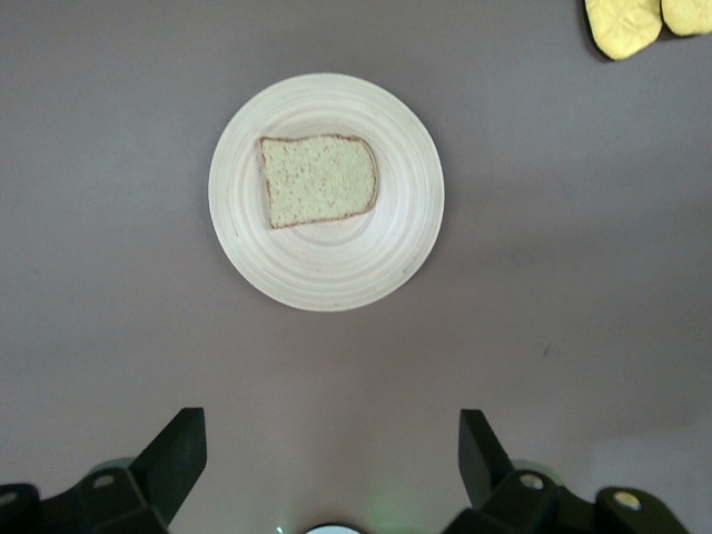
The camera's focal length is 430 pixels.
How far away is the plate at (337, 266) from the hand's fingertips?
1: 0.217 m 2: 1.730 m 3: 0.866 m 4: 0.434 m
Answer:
4: 0.434 m
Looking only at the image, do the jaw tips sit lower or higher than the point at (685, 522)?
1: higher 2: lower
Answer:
1: higher
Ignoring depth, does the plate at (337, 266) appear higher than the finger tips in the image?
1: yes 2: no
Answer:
1: yes
